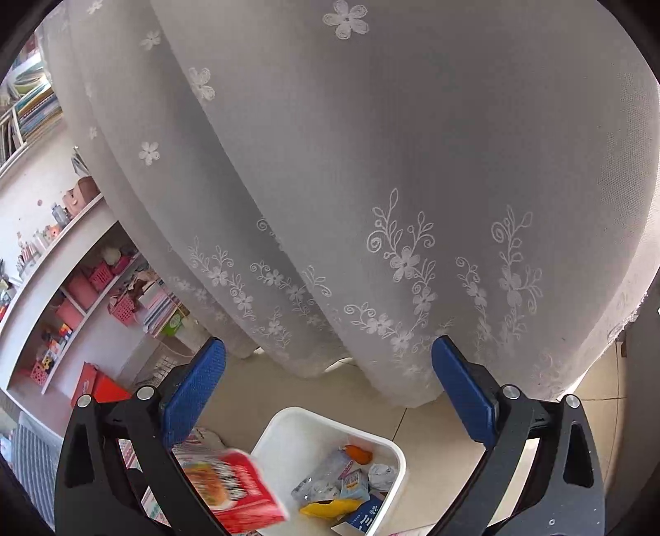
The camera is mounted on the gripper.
### How far from the curtain at (370, 165) is point (193, 293)? No need to be exact.
0.60 meters

### Give me the direct distance from point (211, 369) to point (328, 398). No need to be exact.
0.60 meters

### how far away is point (213, 377) from point (261, 312)
No need to be exact.
0.40 meters

